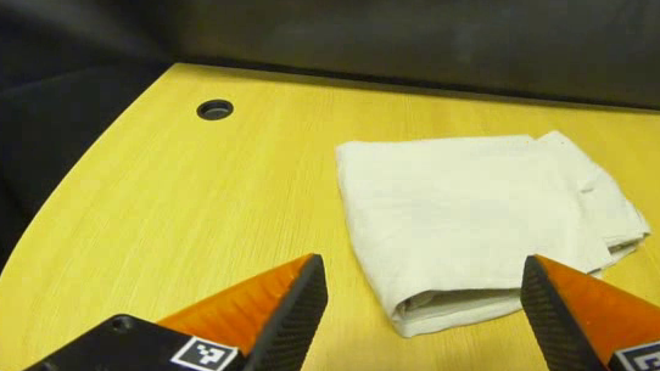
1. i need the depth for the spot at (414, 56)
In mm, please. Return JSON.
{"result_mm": 527}
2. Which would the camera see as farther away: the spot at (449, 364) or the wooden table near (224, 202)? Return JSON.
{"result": "wooden table near (224, 202)"}
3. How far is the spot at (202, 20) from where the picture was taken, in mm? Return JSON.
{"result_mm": 514}
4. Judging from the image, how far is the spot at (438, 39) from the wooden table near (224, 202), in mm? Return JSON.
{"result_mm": 380}
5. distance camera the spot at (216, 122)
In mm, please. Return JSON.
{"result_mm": 533}
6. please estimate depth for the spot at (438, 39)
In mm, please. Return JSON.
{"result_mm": 499}
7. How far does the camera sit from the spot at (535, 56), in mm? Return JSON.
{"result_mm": 497}
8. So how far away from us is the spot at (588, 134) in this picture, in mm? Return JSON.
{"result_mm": 522}
